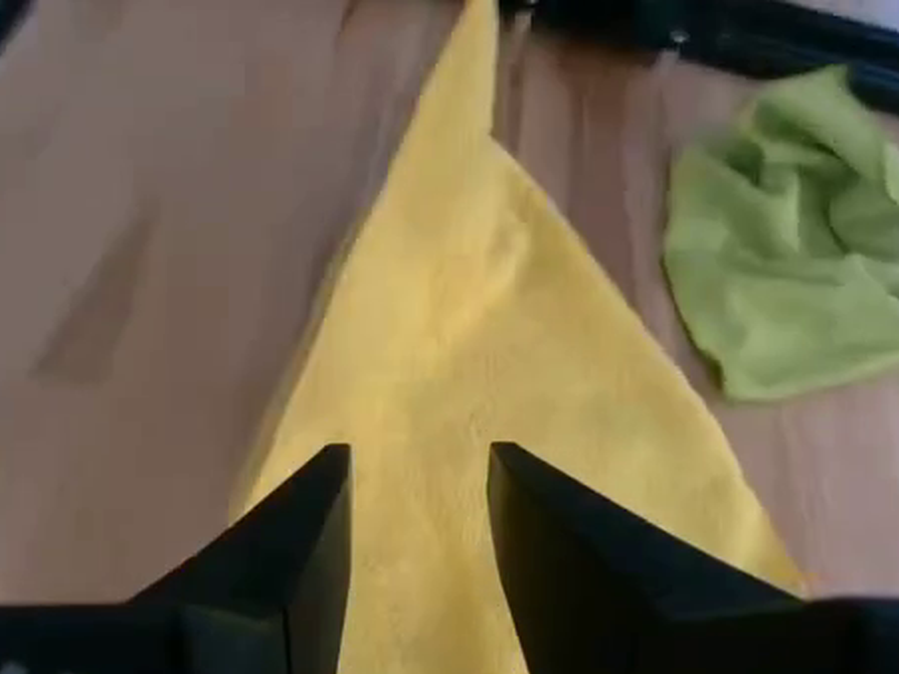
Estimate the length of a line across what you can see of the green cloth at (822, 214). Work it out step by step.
True size ≈ 16.9 cm
Edges: (781, 83), (872, 373)
Apparent size = √((872 - 781)² + (373 - 83)²) = 304 px
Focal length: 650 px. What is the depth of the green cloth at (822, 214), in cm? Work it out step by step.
Depth = focal length · true size / apparent size = 650 · 16.9 / 304 = 36.1 cm
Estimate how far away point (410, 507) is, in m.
0.261
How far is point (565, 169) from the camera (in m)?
0.360
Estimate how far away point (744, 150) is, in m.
0.384
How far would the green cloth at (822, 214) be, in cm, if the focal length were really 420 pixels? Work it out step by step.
Depth = focal length · true size / apparent size = 420 · 16.9 / 304 = 23.3 cm
